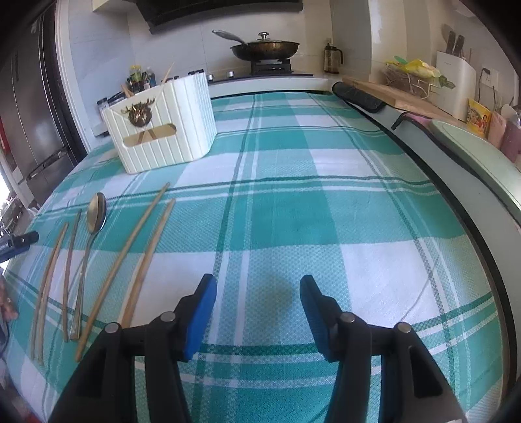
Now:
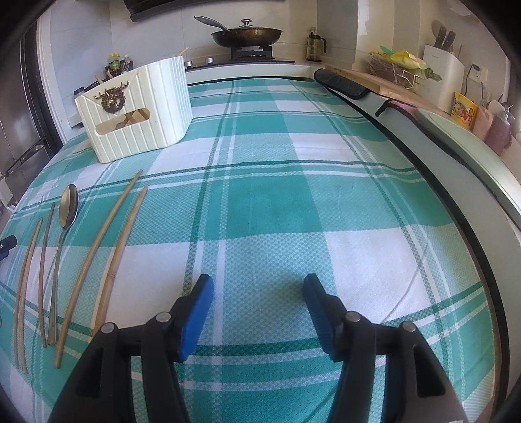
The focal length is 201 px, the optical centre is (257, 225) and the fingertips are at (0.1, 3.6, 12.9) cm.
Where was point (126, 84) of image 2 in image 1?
[152, 100]
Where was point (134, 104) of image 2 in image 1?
[160, 119]
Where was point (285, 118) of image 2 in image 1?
[306, 134]
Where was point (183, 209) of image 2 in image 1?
[209, 221]
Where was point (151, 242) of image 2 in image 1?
[179, 250]
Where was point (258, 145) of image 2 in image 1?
[280, 161]
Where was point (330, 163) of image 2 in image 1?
[348, 178]
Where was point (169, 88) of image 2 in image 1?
[194, 105]
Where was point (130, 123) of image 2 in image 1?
[157, 137]
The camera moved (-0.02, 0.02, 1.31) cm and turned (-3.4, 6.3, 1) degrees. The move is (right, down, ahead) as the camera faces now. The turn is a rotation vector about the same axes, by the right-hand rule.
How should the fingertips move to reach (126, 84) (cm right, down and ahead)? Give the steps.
Match in image 1: (152, 100)
Lens distortion: too large to triangulate
Depth by eye ~ 16.0 cm
Right of the camera ~ -16.1 cm
Down from the camera ~ -17.4 cm
From the fingertips = (right, down, depth) - fingertips = (-16.1, -17.4, 16.0) - (0.1, 3.6, 12.9) = (-16.2, -21.0, 3.1) cm
Between the fingers? no
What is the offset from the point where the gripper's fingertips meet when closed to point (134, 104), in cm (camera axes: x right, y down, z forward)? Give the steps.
Match in image 1: (160, 119)
Lens distortion: too large to triangulate
Depth by eye ~ 18.6 cm
Right of the camera ~ -15.8 cm
Down from the camera ~ -15.5 cm
From the fingertips = (right, down, depth) - fingertips = (-15.8, -15.5, 18.6) - (0.1, 3.6, 12.9) = (-15.9, -19.1, 5.7) cm
Between the fingers? no
